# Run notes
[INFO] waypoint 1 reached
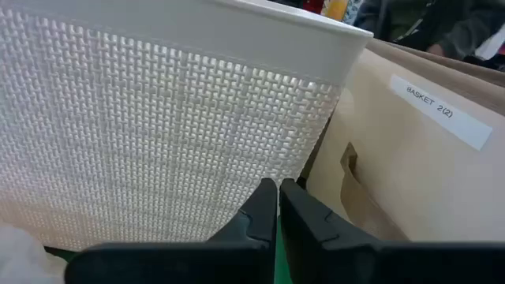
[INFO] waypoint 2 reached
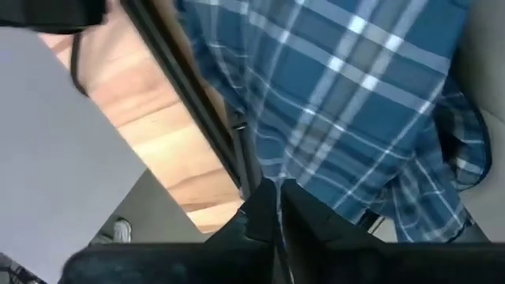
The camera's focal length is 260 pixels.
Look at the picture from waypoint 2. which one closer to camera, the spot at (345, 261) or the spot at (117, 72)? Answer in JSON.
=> {"value": "spot at (345, 261)"}
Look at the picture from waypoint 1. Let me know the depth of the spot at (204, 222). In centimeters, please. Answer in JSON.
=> {"value_cm": 18.0}
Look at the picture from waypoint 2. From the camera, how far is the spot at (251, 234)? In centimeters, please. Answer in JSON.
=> {"value_cm": 6.1}
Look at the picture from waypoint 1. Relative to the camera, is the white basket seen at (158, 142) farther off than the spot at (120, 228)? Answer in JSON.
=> {"value": false}
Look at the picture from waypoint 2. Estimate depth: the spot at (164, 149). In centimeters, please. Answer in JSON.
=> {"value_cm": 29.5}
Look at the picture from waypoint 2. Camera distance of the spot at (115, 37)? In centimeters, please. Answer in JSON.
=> {"value_cm": 23.5}
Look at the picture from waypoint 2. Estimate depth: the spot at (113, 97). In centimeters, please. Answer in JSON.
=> {"value_cm": 27.2}
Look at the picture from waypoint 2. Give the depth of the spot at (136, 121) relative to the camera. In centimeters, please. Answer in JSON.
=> {"value_cm": 28.5}
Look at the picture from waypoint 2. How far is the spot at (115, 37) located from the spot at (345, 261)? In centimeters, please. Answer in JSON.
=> {"value_cm": 26.6}
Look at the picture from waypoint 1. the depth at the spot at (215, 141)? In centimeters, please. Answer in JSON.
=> {"value_cm": 14.1}
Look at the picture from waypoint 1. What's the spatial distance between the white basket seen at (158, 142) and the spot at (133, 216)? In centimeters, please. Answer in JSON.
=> {"value_cm": 7.2}
